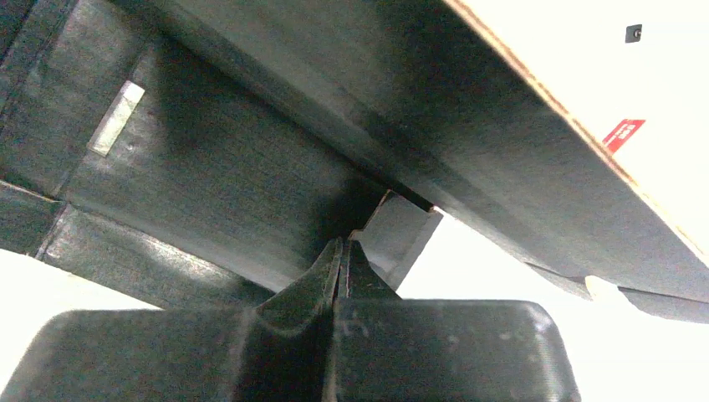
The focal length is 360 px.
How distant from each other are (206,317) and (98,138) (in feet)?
0.463

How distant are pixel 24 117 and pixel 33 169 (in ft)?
0.064

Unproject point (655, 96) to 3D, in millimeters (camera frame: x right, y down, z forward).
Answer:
(171, -59, 207)

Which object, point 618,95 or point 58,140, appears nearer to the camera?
point 58,140

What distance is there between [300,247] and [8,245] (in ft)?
0.372

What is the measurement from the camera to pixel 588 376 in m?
0.270

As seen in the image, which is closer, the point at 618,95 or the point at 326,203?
the point at 326,203

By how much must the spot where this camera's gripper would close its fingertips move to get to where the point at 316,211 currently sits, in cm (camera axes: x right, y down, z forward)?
(-1.5, -1.3, 1.8)

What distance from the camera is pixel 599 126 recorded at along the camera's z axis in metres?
0.206

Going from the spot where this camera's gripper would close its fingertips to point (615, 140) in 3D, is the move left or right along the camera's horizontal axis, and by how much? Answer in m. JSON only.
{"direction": "right", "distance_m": 0.151}

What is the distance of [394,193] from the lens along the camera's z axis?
16.5 cm

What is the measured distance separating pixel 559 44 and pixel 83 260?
0.801 ft

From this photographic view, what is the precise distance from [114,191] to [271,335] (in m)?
0.140

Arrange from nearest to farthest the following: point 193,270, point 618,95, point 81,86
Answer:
point 81,86 < point 193,270 < point 618,95

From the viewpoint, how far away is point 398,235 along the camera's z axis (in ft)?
0.555

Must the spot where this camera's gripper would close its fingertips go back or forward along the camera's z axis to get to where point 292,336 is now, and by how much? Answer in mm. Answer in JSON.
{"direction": "back", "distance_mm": 105}

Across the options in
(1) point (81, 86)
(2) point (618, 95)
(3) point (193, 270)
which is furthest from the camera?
(2) point (618, 95)

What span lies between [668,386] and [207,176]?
0.399 metres

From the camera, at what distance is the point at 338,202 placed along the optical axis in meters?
0.168

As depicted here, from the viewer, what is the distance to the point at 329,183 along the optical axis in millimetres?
164

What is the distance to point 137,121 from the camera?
13.9 cm

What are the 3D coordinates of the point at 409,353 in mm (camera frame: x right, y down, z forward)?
(4, 13, 31)

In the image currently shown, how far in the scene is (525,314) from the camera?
0.033m

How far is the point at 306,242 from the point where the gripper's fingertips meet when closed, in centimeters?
3.0

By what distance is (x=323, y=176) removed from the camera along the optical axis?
162mm

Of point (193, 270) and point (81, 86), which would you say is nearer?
point (81, 86)

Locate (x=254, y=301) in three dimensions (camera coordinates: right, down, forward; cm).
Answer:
(-5.1, 4.9, 17.5)
